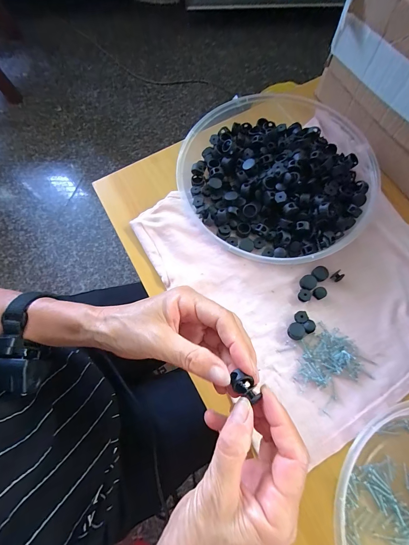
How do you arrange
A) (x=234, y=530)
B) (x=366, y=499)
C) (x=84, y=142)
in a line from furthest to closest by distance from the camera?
(x=84, y=142)
(x=366, y=499)
(x=234, y=530)

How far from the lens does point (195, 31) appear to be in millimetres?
1153

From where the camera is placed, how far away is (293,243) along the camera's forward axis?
0.31m

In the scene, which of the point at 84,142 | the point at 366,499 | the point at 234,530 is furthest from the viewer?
the point at 84,142

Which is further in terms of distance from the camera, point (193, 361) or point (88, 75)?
point (88, 75)

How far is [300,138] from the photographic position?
34.0cm

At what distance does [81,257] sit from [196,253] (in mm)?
707

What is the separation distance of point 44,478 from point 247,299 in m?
0.26

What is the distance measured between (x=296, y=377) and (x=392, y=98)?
0.32 m

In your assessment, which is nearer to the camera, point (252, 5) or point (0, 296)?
point (0, 296)

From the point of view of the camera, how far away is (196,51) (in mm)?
1130

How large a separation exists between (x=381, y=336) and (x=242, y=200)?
0.713 feet

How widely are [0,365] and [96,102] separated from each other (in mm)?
1187

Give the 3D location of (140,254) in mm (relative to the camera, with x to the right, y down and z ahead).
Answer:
(-82, -23, 343)

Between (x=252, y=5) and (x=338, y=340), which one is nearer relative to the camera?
(x=338, y=340)

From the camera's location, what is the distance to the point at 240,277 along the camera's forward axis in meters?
0.32

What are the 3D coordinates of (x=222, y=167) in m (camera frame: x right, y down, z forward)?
(0.023, -0.135, 0.343)

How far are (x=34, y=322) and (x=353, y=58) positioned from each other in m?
0.46

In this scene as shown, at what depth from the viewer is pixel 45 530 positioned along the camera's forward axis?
208mm

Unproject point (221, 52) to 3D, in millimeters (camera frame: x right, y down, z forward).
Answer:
(72, -925, 1121)

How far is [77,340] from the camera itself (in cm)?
24.7

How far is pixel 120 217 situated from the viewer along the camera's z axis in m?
0.35

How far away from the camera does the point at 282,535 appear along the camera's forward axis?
15.7cm
